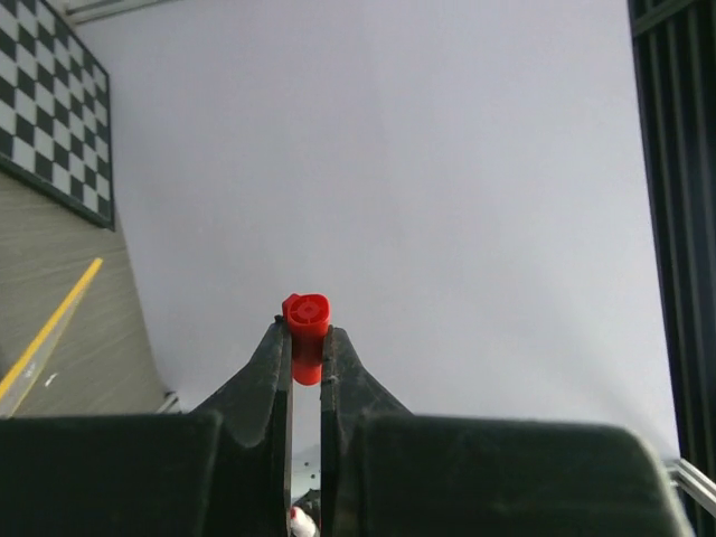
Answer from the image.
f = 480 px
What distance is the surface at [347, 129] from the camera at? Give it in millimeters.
851
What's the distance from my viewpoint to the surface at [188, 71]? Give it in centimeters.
84.0
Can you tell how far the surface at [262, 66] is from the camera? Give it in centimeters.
83.8
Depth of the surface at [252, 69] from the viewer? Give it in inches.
33.0
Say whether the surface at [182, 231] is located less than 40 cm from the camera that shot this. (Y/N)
N
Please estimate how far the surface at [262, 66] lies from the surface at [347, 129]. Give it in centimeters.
18.6
